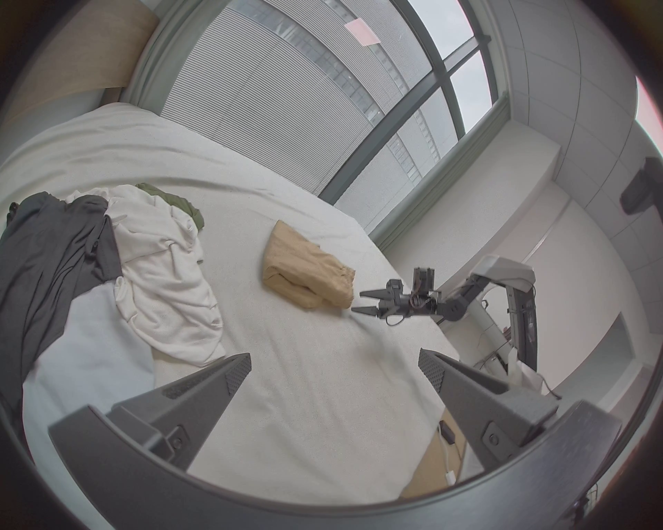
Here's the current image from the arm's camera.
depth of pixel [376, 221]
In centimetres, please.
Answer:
194.9 centimetres
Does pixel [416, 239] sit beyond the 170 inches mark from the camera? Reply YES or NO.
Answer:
NO
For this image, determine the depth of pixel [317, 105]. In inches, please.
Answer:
39.6 inches
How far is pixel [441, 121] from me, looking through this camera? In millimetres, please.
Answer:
1290 millimetres
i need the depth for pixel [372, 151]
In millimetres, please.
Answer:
1259 millimetres
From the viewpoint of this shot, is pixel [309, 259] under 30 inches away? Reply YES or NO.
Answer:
YES
